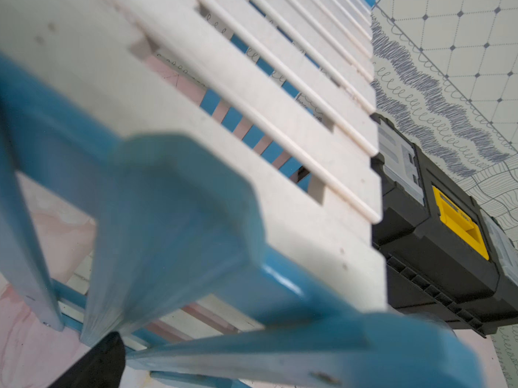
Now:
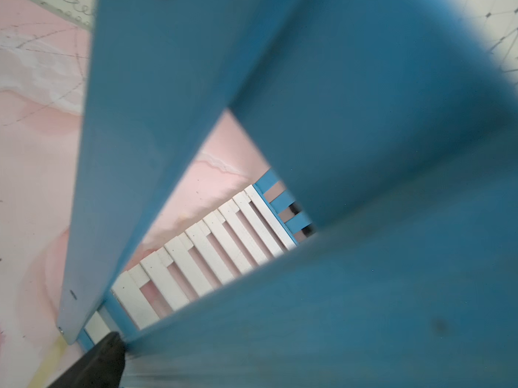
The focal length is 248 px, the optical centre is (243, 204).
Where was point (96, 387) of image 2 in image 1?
on the gripper
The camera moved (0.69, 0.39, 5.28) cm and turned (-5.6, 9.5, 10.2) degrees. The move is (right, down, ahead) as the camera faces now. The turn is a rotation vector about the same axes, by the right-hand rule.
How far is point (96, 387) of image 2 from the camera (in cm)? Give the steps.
In image 1: it moves with the camera, so can't triangulate
Depth by eye ≈ 7.9 cm
